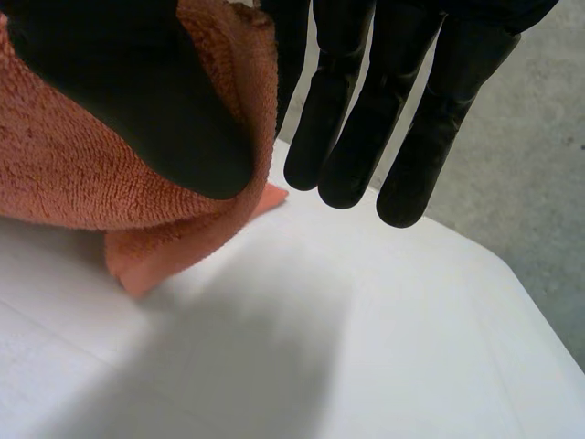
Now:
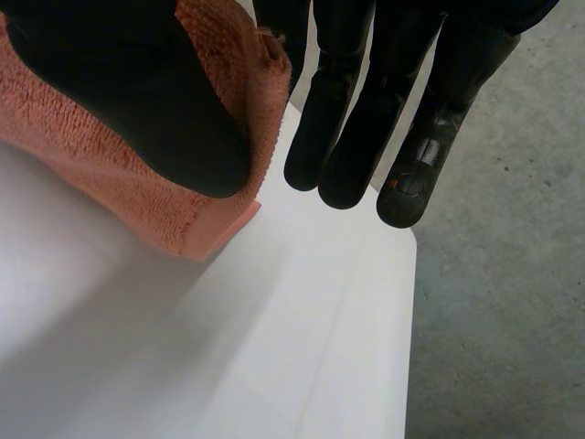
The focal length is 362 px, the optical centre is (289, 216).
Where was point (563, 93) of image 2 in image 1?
out of view
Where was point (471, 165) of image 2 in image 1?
[538, 157]
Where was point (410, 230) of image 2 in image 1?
[492, 254]
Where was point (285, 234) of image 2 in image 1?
[382, 288]
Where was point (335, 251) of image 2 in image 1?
[445, 296]
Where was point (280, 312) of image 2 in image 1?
[439, 403]
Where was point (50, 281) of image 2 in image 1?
out of view
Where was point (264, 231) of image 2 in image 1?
[358, 290]
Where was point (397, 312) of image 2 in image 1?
[556, 356]
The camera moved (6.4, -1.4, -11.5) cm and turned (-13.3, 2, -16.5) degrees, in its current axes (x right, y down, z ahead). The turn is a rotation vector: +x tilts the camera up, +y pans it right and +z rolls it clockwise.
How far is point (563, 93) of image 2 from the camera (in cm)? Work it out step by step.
Same point in image 1: out of view, so can't triangulate
Estimated depth ≈ 57.8 cm
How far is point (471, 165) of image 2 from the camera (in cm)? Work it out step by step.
Same point in image 1: (538, 157)
Lens distortion: small
With the camera's turn undone = (538, 157) rotated by (13.3, -2, 16.5) degrees = (549, 145)
Disparity in x = 549 - 471 = 78 px
Pixels from centre = 549 - 289 = 260 px
Depth = (focal length * move right - pixels from centre * move ahead) / disparity = (362 * 6.4 - 260 * (-11.5)) / 78 = (2316.8 - (-2990)) / 78 = 5306.8 / 78 = 68.0 cm
